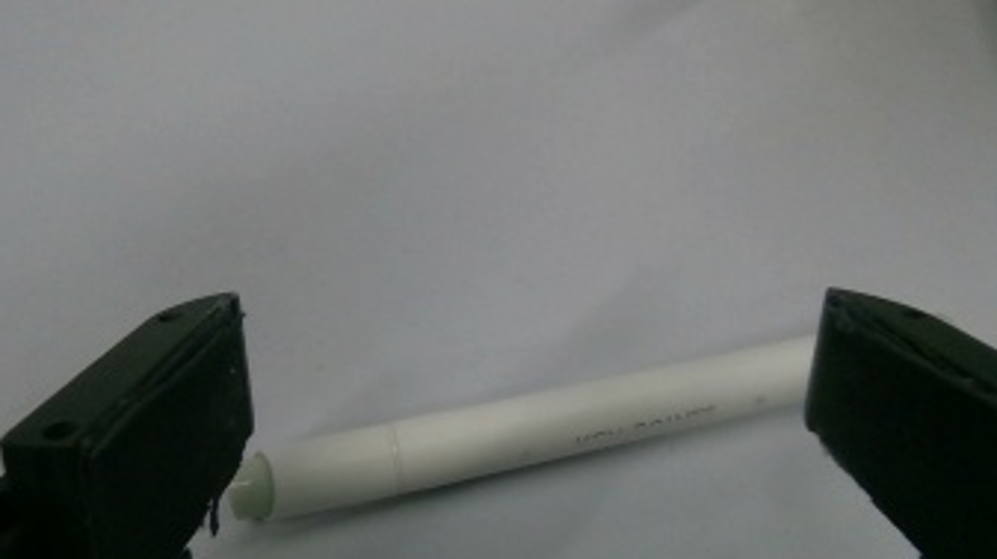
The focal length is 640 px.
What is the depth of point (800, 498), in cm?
12.4
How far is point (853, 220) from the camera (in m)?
0.159
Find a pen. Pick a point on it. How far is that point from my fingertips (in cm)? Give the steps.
Where the fingertips would meet: pixel (516, 326), depth ≈ 11.4 cm
Pen: pixel (516, 433), depth ≈ 11.8 cm
Forward = object depth - fingertip depth = 11.8 - 11.4 = 0.4 cm
Right of the fingertips ≈ 0.0 cm
Down from the fingertips ≈ 2.0 cm
Straight-line distance = √(forward² + right² + down²) = √(0.4² + 0.0² + 2.0²) = 2.0 cm
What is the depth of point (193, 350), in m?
0.076
